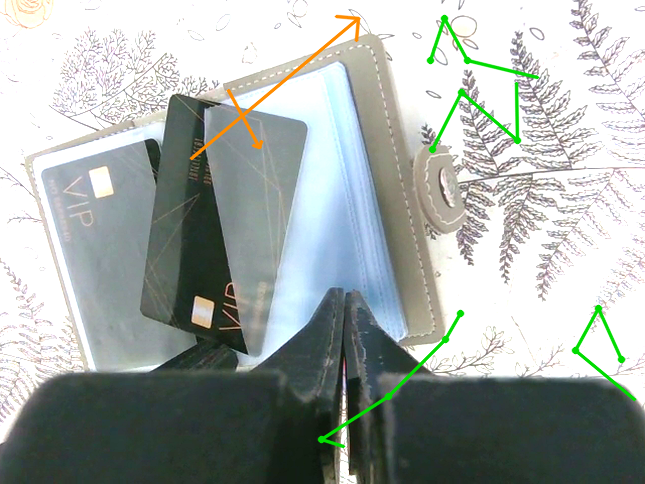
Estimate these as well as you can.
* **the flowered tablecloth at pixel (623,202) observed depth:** 12.5 centimetres
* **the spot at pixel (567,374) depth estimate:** 13.5 centimetres
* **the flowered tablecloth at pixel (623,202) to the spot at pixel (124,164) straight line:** 17.0 centimetres
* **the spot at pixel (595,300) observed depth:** 13.0 centimetres
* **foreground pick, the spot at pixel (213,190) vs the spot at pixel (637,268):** the spot at pixel (637,268)
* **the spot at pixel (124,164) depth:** 16.7 centimetres
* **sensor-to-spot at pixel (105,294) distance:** 17.6 centimetres
